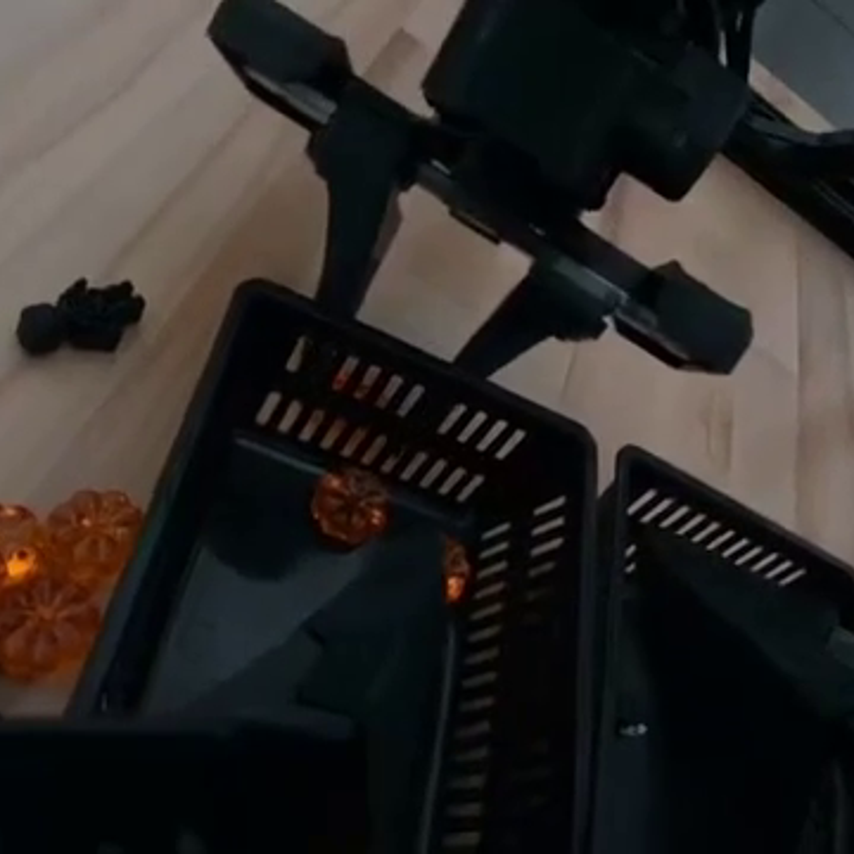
Hey, can you tell me if the small translucent orange trinket seen at [349, 501] is narrower than 1 centimeter? Reply YES or NO.
NO
From the black basket seen at [323, 399] to the small translucent orange trinket seen at [349, 501]: what is the 3D move in camera-relative left/right, up/down and forward/back?
0.6 centimeters right, 3.1 centimeters down, 1.1 centimeters forward
